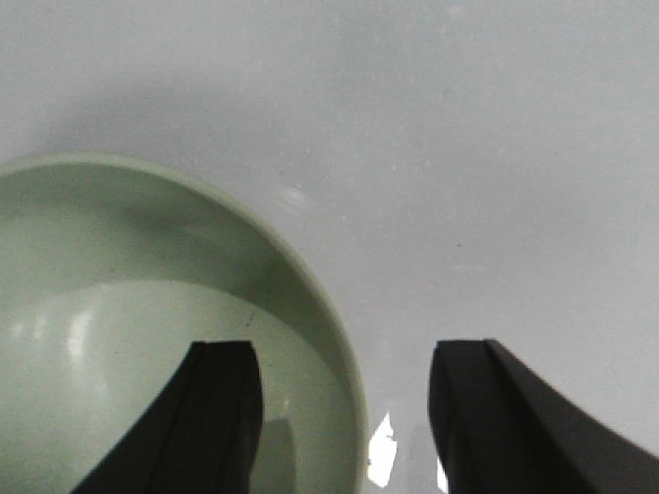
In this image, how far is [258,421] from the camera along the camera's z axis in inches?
4.14

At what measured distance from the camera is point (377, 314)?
0.188m

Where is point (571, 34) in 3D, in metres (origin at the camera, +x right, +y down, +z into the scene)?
(0.076, -0.067, 0.174)

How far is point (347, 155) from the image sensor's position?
18.5cm

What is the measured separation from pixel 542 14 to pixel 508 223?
67 mm

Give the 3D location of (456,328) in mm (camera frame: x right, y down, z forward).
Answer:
(43, 27, 186)

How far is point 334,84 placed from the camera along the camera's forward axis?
0.183 meters

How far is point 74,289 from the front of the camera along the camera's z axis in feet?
0.578

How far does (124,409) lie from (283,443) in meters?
0.058

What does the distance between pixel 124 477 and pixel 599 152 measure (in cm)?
16.3

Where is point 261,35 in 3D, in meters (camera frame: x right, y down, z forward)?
(-0.022, -0.070, 0.184)

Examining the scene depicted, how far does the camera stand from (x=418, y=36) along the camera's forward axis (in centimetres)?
17.9

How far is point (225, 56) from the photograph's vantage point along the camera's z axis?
186 mm

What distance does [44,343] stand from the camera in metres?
0.178

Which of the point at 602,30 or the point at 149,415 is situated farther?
the point at 602,30

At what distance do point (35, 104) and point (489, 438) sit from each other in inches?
7.30

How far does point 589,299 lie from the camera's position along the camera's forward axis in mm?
181

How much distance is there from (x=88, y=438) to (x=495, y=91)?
0.576ft

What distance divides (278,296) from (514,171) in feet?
0.282

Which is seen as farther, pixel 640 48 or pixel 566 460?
pixel 640 48
